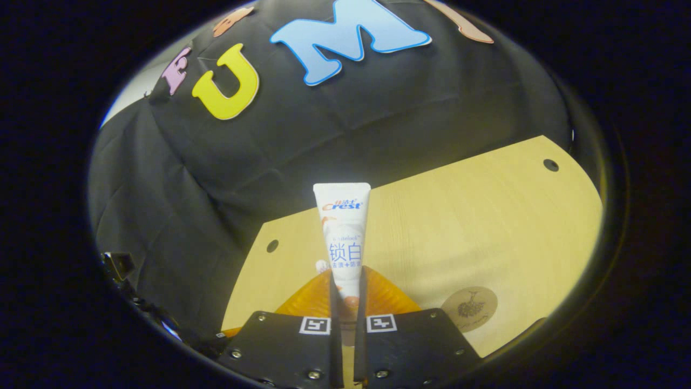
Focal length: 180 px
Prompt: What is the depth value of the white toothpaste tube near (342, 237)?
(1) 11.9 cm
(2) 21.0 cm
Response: 1

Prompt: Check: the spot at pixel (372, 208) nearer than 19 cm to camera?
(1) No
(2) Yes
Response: 1

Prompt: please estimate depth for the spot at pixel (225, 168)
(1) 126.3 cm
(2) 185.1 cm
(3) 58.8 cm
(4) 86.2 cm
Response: 3

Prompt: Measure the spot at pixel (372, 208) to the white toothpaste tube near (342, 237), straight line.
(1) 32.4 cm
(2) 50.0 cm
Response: 1

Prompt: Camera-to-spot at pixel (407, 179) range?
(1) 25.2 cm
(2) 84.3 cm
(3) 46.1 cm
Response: 3

